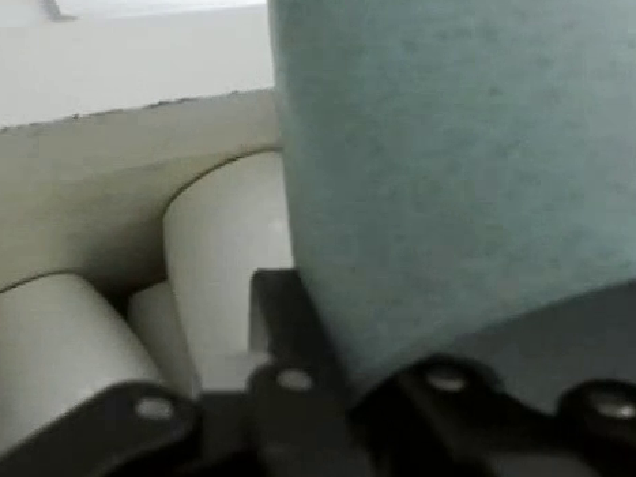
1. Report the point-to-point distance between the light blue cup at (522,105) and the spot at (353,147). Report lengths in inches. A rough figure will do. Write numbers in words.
One inch.
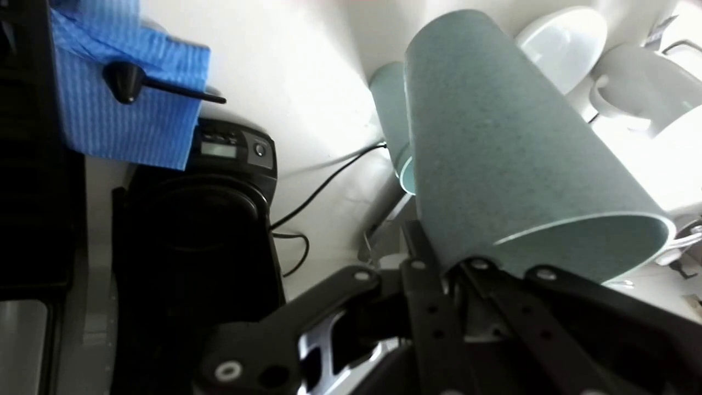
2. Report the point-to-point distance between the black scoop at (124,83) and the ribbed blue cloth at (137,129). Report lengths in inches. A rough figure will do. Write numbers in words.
Two inches.
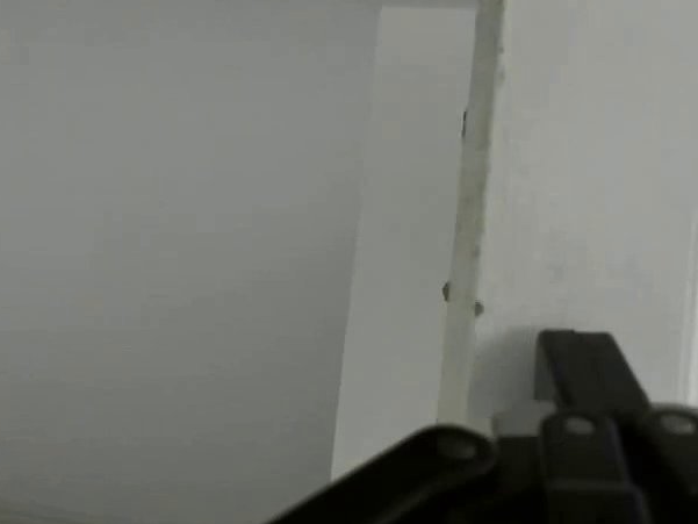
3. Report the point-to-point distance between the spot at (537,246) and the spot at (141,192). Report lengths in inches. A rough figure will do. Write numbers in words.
Twenty-two inches.
